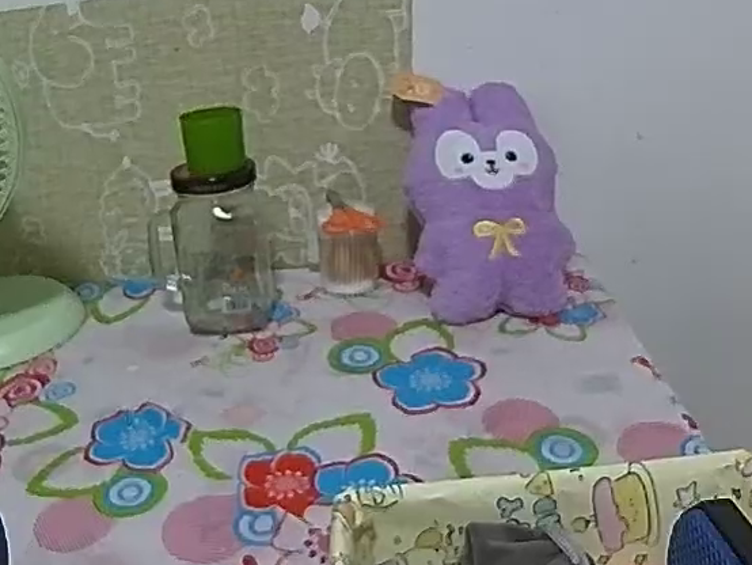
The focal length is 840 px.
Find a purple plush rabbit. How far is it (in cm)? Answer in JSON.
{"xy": [496, 245], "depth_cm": 68.4}
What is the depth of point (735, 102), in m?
0.78
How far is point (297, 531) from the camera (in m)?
0.47
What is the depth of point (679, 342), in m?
0.89
